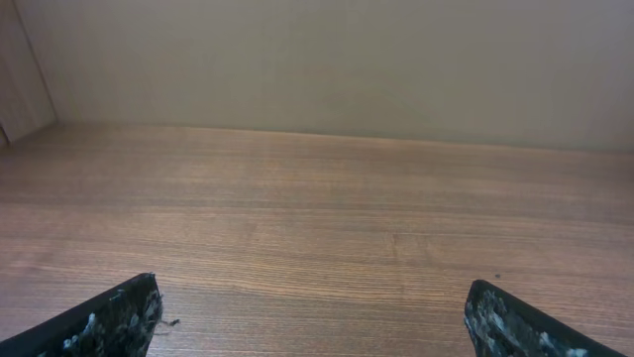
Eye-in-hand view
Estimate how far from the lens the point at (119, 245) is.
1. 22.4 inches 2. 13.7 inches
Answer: 2
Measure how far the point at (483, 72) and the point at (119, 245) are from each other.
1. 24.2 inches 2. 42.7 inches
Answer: 1
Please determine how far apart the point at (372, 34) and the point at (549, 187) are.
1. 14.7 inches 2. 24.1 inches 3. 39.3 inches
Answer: 1
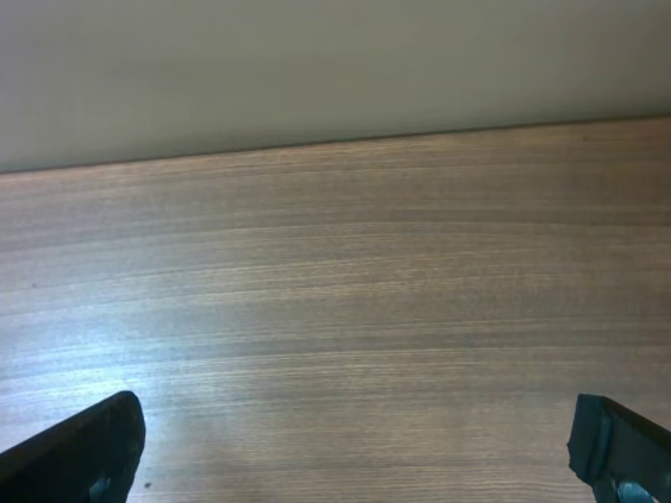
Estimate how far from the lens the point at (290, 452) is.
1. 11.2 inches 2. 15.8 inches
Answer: 2
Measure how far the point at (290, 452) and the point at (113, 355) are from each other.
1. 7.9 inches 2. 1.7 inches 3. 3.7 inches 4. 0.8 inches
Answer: 1
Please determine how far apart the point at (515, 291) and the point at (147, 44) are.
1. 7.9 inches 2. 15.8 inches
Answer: 2
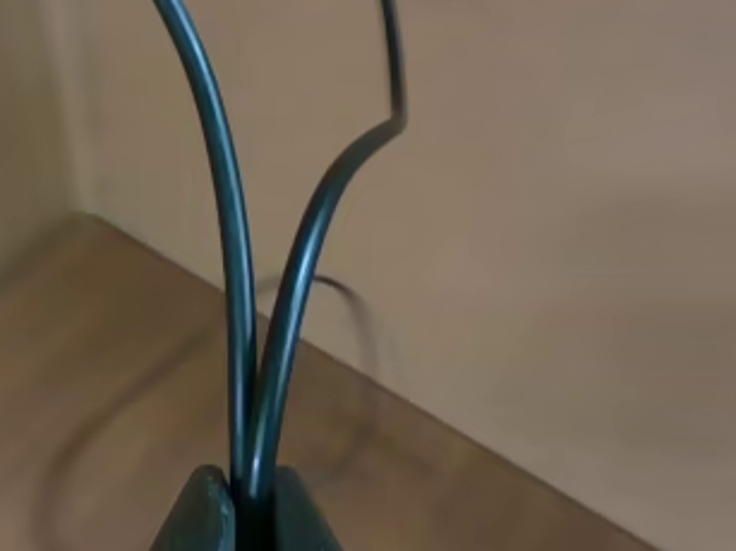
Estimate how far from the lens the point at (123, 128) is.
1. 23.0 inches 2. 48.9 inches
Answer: 1
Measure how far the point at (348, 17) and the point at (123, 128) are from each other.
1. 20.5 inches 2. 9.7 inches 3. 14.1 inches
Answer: 2
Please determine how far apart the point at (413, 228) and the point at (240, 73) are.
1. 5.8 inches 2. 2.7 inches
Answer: 1
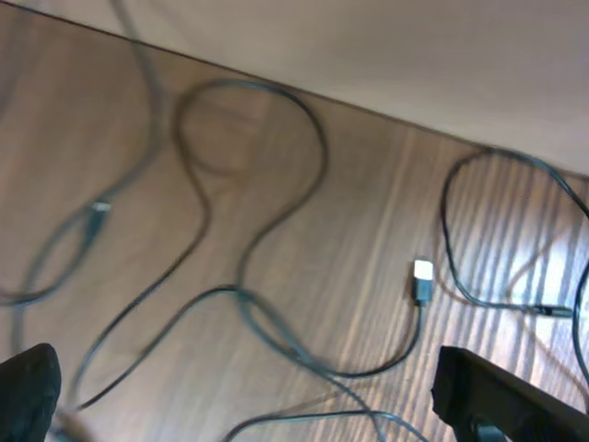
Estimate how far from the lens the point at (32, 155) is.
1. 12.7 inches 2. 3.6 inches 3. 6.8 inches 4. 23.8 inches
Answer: 1
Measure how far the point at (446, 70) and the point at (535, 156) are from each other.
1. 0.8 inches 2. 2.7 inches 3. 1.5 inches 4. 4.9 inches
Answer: 4
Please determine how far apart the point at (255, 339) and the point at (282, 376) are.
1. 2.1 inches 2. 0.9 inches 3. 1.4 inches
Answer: 3
